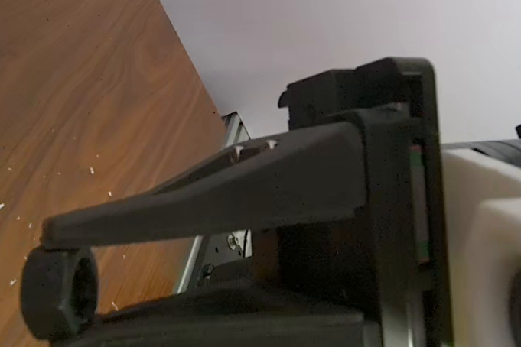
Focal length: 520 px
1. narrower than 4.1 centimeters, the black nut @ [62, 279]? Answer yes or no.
yes
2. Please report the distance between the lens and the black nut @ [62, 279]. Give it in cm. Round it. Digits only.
12
